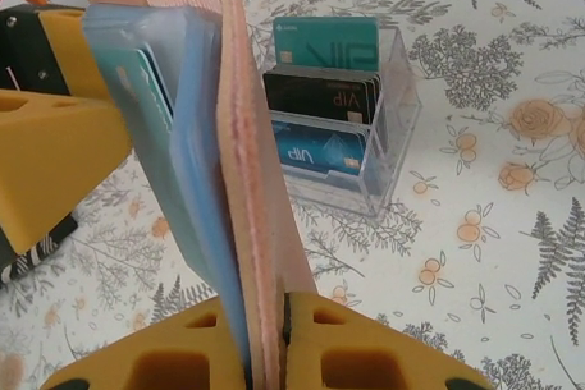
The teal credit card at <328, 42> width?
3.4 centimeters.
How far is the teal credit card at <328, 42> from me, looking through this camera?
35.1 centimeters.
